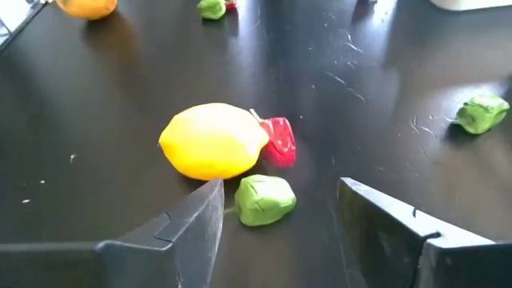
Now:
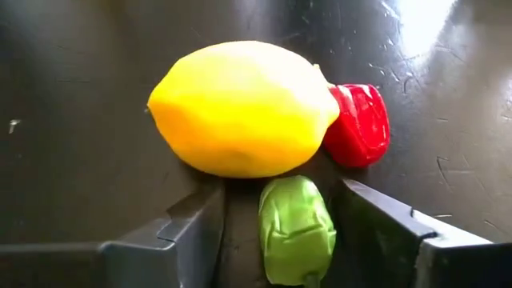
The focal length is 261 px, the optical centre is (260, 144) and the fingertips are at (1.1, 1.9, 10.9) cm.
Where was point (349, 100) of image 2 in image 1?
[271, 131]
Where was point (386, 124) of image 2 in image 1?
[293, 143]
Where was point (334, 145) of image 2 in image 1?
[267, 157]
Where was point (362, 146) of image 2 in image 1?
[280, 155]
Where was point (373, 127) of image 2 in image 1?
[285, 145]
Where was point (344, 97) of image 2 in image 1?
[269, 130]
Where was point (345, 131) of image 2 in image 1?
[271, 148]
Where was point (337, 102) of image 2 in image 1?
[265, 131]
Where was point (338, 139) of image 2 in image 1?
[268, 153]
